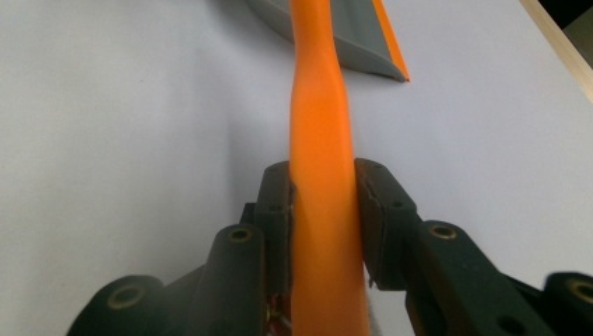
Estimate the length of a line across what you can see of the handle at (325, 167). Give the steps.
True size ≈ 2.0 cm
Edge pixels: (290, 168), (354, 167)
Size in pixels = √((354 − 290)² + (168 − 167)²) = 64 px
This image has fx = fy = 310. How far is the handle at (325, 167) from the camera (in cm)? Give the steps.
Distance = focal length × true size ÷ size in pixels = 310 × 2.0 ÷ 64 = 9.7 cm
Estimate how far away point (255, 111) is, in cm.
18.5
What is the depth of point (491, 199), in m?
0.20
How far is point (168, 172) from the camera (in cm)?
15.2
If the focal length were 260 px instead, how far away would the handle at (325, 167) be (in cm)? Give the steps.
Distance = focal length × true size ÷ size in pixels = 260 × 2.0 ÷ 64 = 8.1 cm
